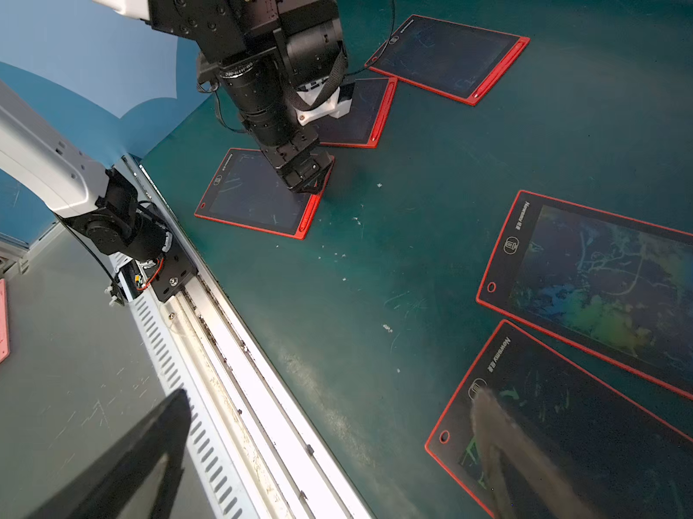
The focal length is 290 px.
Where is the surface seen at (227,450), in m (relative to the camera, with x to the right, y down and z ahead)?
(-0.138, 0.203, 0.334)

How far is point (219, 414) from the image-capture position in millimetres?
352

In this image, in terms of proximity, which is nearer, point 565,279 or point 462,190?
point 565,279

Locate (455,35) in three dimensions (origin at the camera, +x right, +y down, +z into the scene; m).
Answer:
(0.187, -0.364, 0.501)

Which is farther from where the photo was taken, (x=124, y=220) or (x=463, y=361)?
(x=124, y=220)

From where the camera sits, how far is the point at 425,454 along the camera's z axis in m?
0.29

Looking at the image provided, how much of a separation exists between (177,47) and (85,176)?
382 millimetres

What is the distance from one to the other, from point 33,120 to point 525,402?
0.56 m

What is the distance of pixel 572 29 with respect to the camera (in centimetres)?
44.5

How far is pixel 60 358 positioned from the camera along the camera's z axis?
1.457 feet

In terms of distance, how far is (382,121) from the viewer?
466mm

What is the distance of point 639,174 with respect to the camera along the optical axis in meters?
0.34

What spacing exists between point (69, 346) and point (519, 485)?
0.62 m

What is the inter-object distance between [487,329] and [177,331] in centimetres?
40.3

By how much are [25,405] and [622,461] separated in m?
0.74

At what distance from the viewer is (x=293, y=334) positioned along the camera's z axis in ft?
1.21

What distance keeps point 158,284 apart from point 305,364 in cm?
27.3

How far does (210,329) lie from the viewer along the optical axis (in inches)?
15.78

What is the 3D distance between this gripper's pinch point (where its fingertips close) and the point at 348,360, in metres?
0.25

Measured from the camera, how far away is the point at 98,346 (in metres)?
0.43

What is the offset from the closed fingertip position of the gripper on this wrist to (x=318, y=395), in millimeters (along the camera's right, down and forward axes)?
(-26, 97, 239)

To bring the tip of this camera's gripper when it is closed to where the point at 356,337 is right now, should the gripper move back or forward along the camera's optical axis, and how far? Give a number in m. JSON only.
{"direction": "forward", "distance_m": 0.252}

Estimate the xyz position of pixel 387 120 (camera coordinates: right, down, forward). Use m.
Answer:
(0.065, -0.211, 0.468)

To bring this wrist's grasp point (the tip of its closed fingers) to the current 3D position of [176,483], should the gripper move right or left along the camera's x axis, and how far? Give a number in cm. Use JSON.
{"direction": "left", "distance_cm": 4.9}

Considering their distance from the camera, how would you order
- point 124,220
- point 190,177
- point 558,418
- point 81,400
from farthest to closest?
point 190,177
point 81,400
point 124,220
point 558,418

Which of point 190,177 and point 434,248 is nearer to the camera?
point 434,248

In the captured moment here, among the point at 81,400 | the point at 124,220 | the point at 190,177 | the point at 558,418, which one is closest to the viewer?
the point at 558,418
